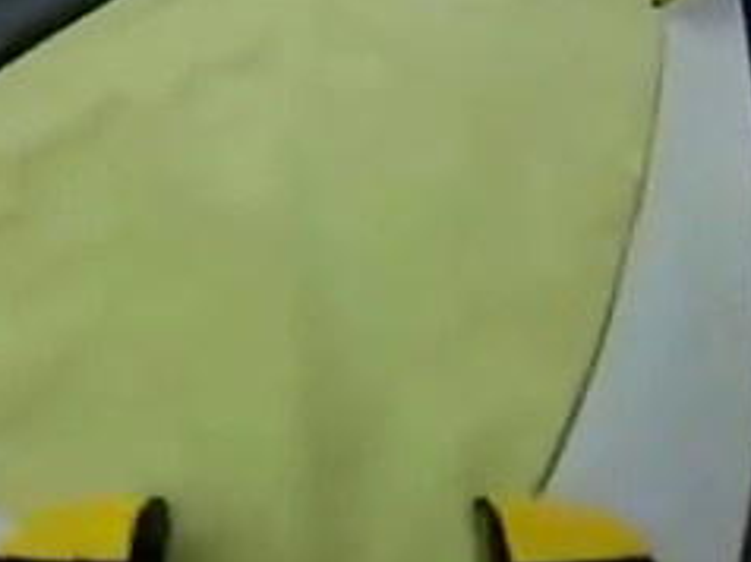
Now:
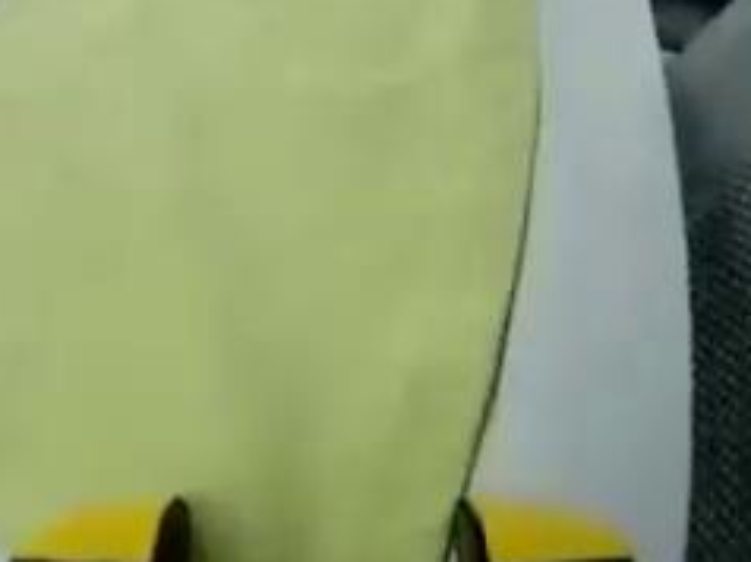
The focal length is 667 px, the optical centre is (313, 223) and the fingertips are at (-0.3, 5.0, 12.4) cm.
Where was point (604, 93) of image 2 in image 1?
[705, 185]
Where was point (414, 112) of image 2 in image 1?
[521, 178]
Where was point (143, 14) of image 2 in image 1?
[268, 45]
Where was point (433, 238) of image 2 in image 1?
[522, 299]
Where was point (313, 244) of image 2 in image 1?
[403, 286]
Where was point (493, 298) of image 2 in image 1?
[573, 362]
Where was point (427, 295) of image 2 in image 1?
[508, 349]
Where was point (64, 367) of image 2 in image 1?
[132, 365]
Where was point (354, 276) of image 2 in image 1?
[439, 321]
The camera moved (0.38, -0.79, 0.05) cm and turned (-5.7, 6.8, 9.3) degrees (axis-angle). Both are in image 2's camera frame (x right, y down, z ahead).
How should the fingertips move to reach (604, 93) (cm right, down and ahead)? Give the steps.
In image 1: (705, 185)
Lens distortion: large, but it mostly cancels out here
With the camera's turn undone = (705, 185) rotated by (5.7, -6.8, -9.3) degrees = (594, 68)
Parallax in y = 68 - 93 = -25 px
Pixels from centre = 68 - 223 = -155 px
Depth = (focal length * move down - pixels from centre * move ahead) / parallax = (667 * (-0.79) - (-155) * 0.05) / (-25) = (-526.93 - (-7.75)) / (-25) = -519.18 / (-25) = 20.8 cm
Right of the camera ~ 9.9 cm
Down from the camera ~ -4.4 cm
Offset = (right, down, depth) - fingertips = (9.9, -4.4, 20.8) - (-0.3, 5.0, 12.4) = (10.2, -9.4, 8.4) cm
Is that point where the fingertips would close? no
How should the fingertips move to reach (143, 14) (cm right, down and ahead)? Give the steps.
In image 1: (268, 45)
Lens distortion: too large to triangulate
Depth by eye ~ 23.1 cm
Right of the camera ~ -6.2 cm
Down from the camera ~ -7.7 cm
Offset = (right, down, depth) - fingertips = (-6.2, -7.7, 23.1) - (-0.3, 5.0, 12.4) = (-5.9, -12.7, 10.7) cm
Is that point where the fingertips would close? no
